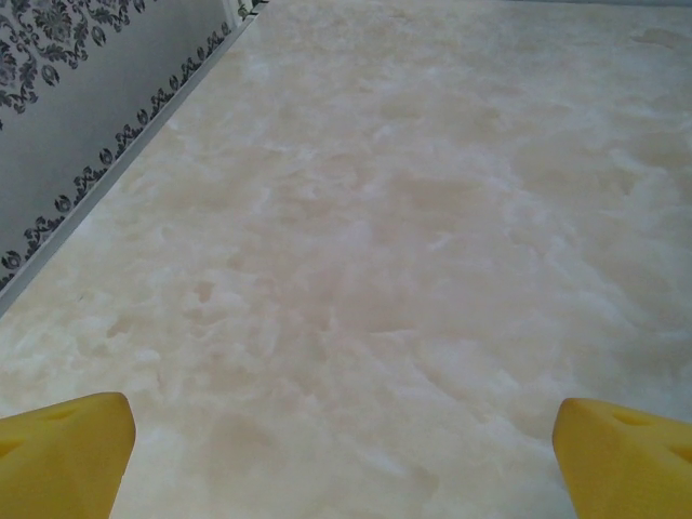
Operator: Could you estimate how far point x=205, y=56 is from the camera?
Robot: Relative to the camera, point x=205, y=56 sits at a depth of 0.482 m.
Operator: the depth at point x=380, y=319?
Robot: The camera sees point x=380, y=319 at a depth of 0.218 m.
Operator: What is the distance between the camera and point x=580, y=183?
Robot: The depth of point x=580, y=183 is 0.260 m.
Operator: What's the camera's distance to point x=460, y=221?
Robot: Relative to the camera, point x=460, y=221 sits at a depth of 0.251 m.
Operator: Looking at this photo, what's the depth of point x=159, y=428?
Robot: Along the camera's viewing axis, point x=159, y=428 is 0.195 m out.
Operator: Report the depth value at point x=567, y=350.
Robot: Point x=567, y=350 appears at a camera distance of 0.199 m.
Operator: how about point x=437, y=301, is it farther than 0.12 m from the camera
Robot: yes
